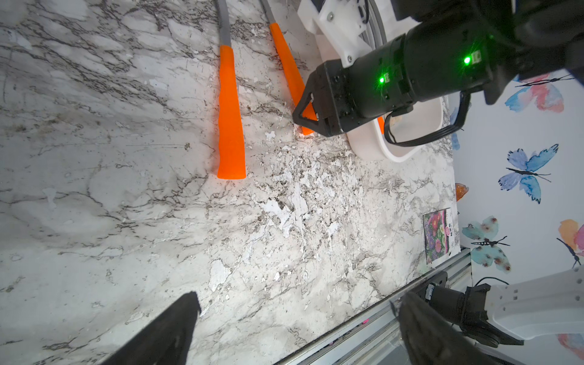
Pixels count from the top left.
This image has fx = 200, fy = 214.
Do you know how far the fingertips are from the white tray at x=376, y=148? Answer in a sentence.
Right now, the white tray at x=376, y=148 is 264 mm from the gripper tips.
What move in the plane perpendicular to the gripper's axis makes the tool tip face the gripped sickle at x=286, y=59 head-on? Answer in a sentence.
To line the gripper up with the gripped sickle at x=286, y=59, it should move 11 mm left and 106 mm up.
Relative to where the hand is now, is the free sickle at x=231, y=126 left or right? Answer in a sentence.
For alignment with the free sickle at x=231, y=126, the direction of travel is left.
what's the forward distance to the gripped sickle at x=286, y=59 from the fingertips along the tool axis
Answer in a sentence.
To be level with the gripped sickle at x=286, y=59, the gripper must still advance 264 mm.
Report the free sickle at x=231, y=126's offset above or below the gripper's aim line in the gripper's frame. Answer in a sentence.
The vertical component of the free sickle at x=231, y=126's offset from the gripper axis, in the wrist image, is 40 mm up.
How far should I advance the hand so its fingertips are level with the free sickle at x=231, y=126? Answer in a sentence.
Ignoring sideways offset, the free sickle at x=231, y=126 is ahead of the fingertips along the tool axis by 168 mm.
